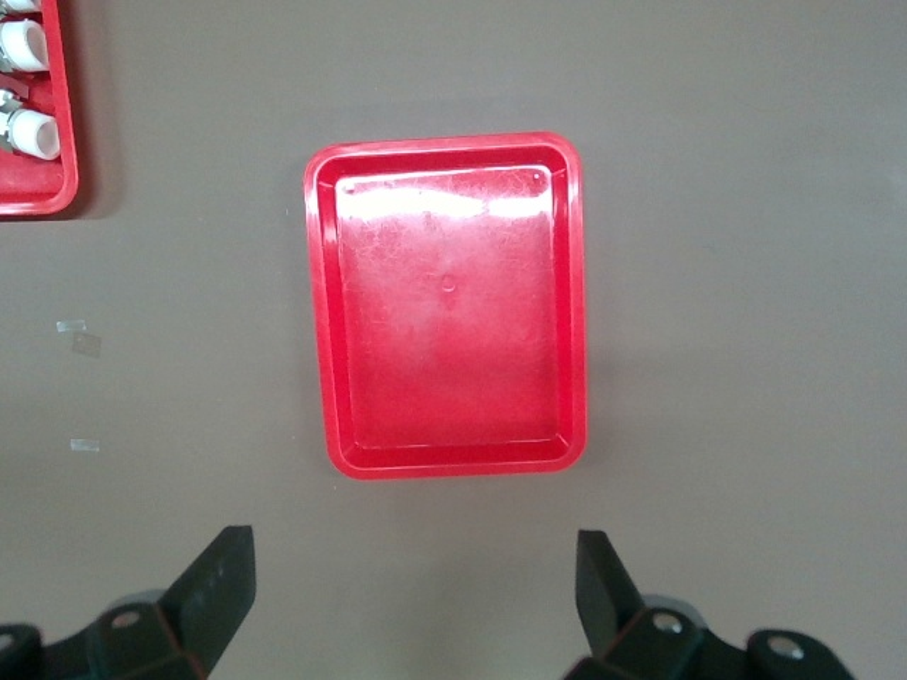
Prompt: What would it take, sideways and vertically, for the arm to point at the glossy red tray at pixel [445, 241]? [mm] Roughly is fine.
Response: Right 3 mm, then up 115 mm

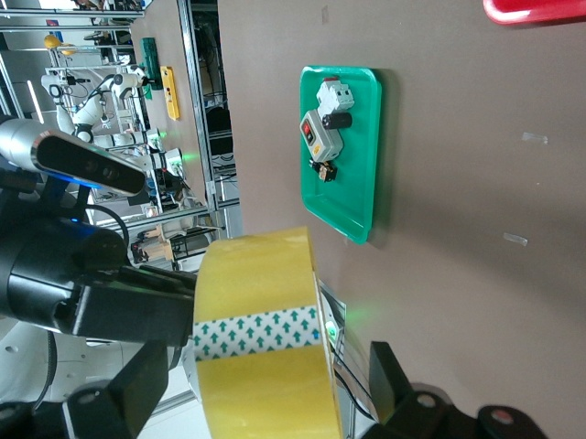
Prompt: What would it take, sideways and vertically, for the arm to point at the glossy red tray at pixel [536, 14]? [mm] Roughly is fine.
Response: Right 254 mm, then up 243 mm

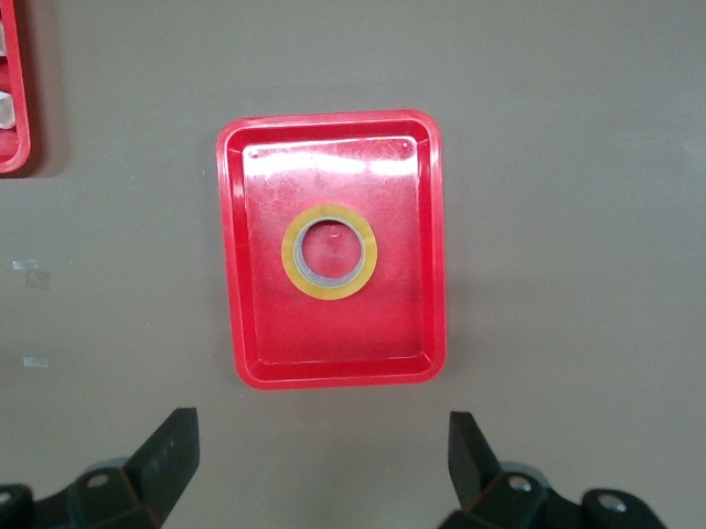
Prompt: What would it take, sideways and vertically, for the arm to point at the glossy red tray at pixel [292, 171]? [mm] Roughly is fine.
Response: Left 64 mm, then up 134 mm

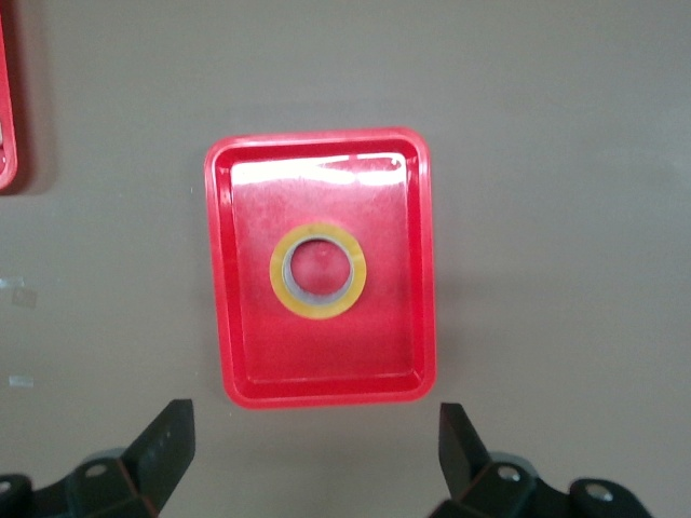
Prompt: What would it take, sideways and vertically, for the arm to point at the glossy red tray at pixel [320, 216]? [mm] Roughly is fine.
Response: Left 21 mm, then up 73 mm

